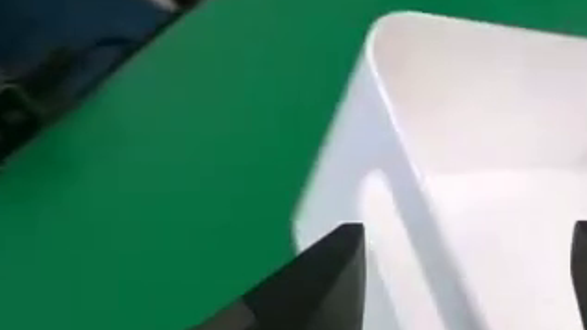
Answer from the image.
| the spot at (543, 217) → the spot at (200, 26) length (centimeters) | 26.8 |
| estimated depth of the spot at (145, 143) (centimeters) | 37.2 |
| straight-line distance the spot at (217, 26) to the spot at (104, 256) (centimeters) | 16.3 |
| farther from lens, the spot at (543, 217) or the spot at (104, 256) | spot at (104, 256) |
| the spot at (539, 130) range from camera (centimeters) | 22.2 |
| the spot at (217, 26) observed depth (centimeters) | 40.9 |
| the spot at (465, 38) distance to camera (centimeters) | 17.8 |
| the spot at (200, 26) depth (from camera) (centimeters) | 41.1 |
